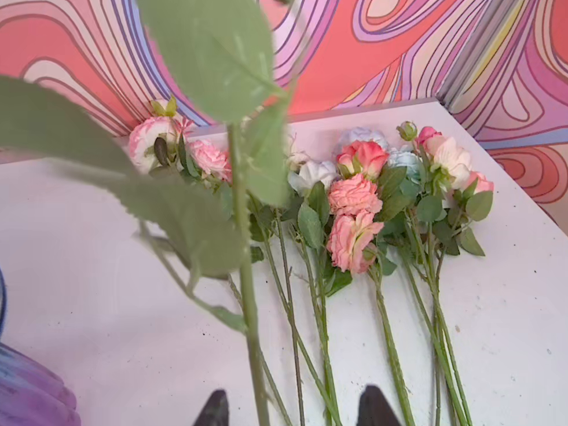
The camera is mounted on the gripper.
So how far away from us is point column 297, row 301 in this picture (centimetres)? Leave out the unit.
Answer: 46.2
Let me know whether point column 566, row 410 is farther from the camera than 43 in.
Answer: no
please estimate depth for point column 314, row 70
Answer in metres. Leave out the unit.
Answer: 0.648
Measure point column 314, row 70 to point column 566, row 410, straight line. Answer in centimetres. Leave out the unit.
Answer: 55.5
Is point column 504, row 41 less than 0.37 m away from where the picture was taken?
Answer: no
